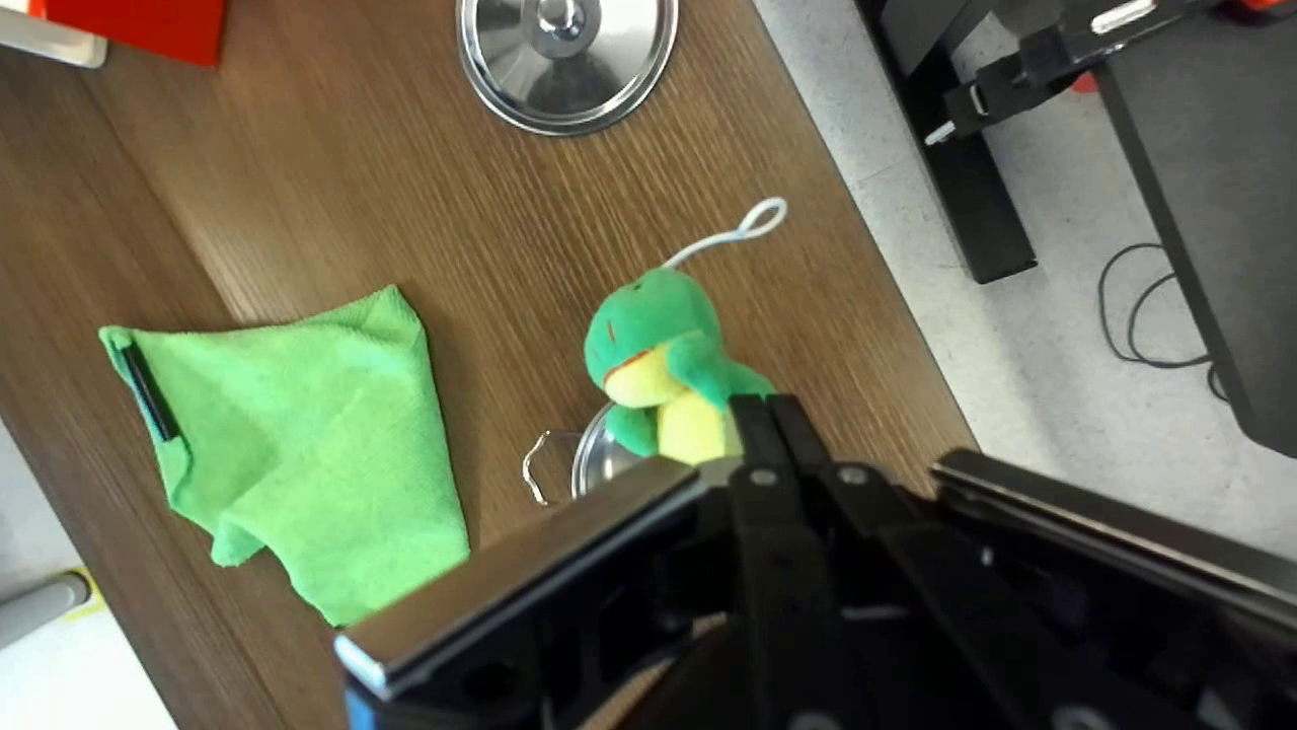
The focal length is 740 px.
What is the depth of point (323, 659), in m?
0.389
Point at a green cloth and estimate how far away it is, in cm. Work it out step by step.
Position in the image: (330, 472)
Edges: (260, 327), (318, 608)
Size in the image = √((318 - 260)² + (608 - 327)²) = 287 px
Physical size ≈ 13.7 cm
Depth = focal length × physical size / size in the image = 740 × 13.7 / 287 = 35.3 cm
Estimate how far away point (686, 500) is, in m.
0.112
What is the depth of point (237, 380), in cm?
35.1
